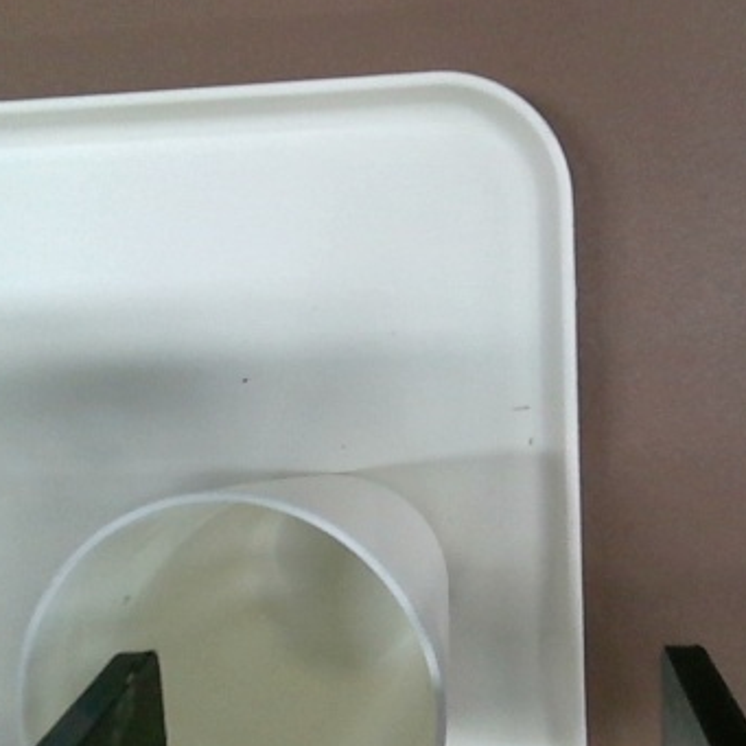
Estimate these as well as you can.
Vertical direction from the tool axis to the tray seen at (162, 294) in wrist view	Up.
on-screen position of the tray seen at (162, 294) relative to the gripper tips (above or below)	Above.
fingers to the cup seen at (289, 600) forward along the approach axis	5.8 centimeters.
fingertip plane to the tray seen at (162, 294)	7.4 centimeters.
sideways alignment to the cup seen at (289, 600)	3.5 centimeters to the left.
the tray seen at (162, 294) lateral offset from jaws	7.1 centimeters to the left.
